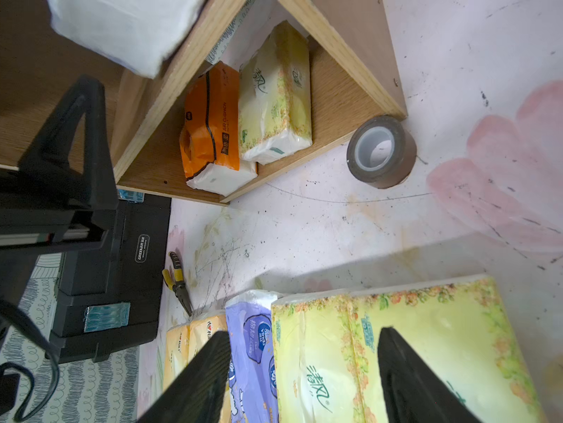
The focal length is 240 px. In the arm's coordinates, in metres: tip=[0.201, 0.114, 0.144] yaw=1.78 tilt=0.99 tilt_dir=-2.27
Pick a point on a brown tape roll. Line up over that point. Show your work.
Brown tape roll: pixel (379, 152)
Spot straight below the gripper: (390, 316)
Gap right in the image ≈ -0.015 m
Gap up in the image ≈ 0.129 m
Image right, in the arm's axes = (cos(yaw), sin(yaw)) = (cos(1.78), sin(1.78)) = (-0.208, 0.978)
Image up, in the arm's axes = (-sin(yaw), cos(yaw)) = (-0.978, -0.208)
Move = gap right × image right + gap up × image up = -0.015 × (-0.208, 0.978) + 0.129 × (-0.978, -0.208) = (-0.123, -0.042) m
Target = tip + move = (0.201, 0.114) + (-0.123, -0.042) = (0.078, 0.072) m
Distance to move = √((-0.123)² + (-0.042)²) = 0.130 m
Lined up before moving (within 0.02 m)? 0.130 ≥ 0.02, so no
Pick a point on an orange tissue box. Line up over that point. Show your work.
Orange tissue box: pixel (210, 128)
Spot straight below the gripper: (390, 316)
Gap right in the image ≈ -0.199 m
Gap up in the image ≈ 0.194 m
Image right, in the arm's axes = (cos(yaw), sin(yaw)) = (cos(1.78), sin(1.78)) = (-0.208, 0.978)
Image up, in the arm's axes = (-sin(yaw), cos(yaw)) = (-0.978, -0.208)
Move = gap right × image right + gap up × image up = -0.199 × (-0.208, 0.978) + 0.194 × (-0.978, -0.208) = (-0.148, -0.235) m
Target = tip + move = (0.201, 0.114) + (-0.148, -0.235) = (0.053, -0.121) m
Distance to move = √((-0.148)² + (-0.235)²) = 0.278 m
Lined up before moving (within 0.02 m)? 0.278 ≥ 0.02, so no
